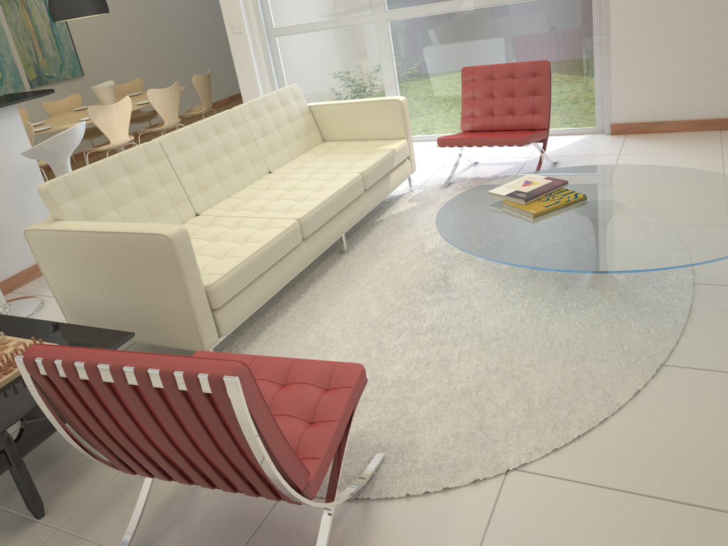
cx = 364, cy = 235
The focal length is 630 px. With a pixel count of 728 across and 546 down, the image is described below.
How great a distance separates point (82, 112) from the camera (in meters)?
7.16

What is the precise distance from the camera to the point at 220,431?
5.07 feet

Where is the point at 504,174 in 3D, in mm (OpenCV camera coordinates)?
(1100, -480, 4930)

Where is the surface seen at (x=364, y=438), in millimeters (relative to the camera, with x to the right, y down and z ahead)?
(1, 754, 2343)

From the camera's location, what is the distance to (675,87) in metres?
5.08

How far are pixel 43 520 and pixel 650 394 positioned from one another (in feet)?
7.32

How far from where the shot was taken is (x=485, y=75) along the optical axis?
16.0ft

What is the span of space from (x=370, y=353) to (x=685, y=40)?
3.83m

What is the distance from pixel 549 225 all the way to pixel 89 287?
7.15ft

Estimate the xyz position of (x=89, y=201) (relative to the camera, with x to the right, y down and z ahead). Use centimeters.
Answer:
(-139, -17, 319)

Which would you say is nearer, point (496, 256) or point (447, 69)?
point (496, 256)

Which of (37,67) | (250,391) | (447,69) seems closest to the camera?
(250,391)

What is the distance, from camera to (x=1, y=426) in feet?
6.78

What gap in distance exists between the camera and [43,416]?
2243mm

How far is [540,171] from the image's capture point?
11.8 feet

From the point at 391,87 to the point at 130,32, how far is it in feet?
16.0

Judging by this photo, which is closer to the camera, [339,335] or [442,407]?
[442,407]

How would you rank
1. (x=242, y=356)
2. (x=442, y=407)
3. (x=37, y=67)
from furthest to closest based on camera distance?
(x=37, y=67)
(x=442, y=407)
(x=242, y=356)

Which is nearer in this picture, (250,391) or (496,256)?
(250,391)

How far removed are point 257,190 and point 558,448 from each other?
257cm

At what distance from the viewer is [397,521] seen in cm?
197

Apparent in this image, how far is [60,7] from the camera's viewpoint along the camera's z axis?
653cm

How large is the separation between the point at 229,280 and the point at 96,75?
22.6 ft
